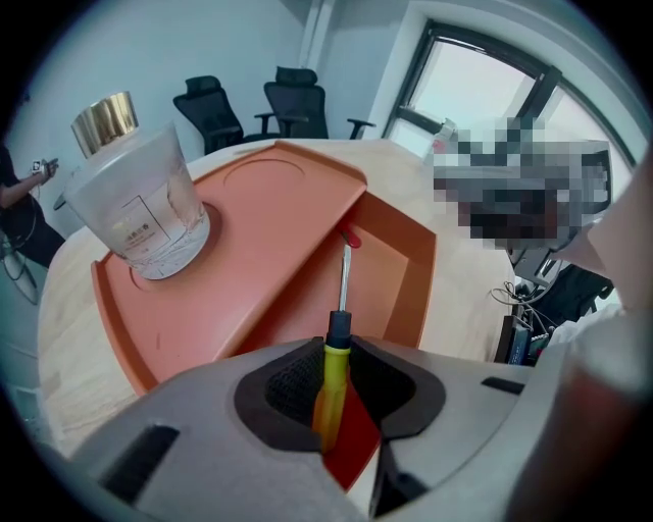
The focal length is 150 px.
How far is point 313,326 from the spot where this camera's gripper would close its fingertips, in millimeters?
34

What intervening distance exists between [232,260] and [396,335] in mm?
138

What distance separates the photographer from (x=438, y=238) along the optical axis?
10.15 inches

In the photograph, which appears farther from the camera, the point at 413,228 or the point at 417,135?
the point at 417,135

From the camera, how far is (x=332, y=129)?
1234 millimetres

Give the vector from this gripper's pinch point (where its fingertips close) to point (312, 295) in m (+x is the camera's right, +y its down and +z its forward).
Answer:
(-0.025, -0.020, 0.040)

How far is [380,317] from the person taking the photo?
150 mm

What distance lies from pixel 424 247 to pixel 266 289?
177 millimetres

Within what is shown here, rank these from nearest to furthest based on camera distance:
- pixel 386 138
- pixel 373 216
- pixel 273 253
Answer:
pixel 273 253 → pixel 373 216 → pixel 386 138

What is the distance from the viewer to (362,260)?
0.182 m

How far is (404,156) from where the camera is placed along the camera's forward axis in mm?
519

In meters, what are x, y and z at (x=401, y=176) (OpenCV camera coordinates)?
(0.199, -0.238, 0.377)

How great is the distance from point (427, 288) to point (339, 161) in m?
0.161

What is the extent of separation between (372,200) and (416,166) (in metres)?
0.502

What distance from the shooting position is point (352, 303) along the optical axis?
15.3 cm

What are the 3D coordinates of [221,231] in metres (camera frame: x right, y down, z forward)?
(-0.074, -0.020, 0.091)

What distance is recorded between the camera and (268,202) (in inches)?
4.55

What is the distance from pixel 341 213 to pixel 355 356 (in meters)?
0.106

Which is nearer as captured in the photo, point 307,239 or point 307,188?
point 307,239

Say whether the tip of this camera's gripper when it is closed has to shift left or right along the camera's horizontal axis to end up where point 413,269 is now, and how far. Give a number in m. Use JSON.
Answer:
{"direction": "right", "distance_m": 0.089}

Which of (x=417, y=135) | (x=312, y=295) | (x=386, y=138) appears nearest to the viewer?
(x=312, y=295)

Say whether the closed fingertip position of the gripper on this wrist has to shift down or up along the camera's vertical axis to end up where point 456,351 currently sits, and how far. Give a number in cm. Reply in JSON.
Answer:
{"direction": "down", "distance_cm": 6.1}

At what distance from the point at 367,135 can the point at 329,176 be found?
1.358 meters

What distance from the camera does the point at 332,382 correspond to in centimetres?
8.2

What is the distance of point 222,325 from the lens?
0.214 ft

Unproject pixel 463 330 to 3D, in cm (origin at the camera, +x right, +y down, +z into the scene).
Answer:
(18.5, 9.6, 16.4)
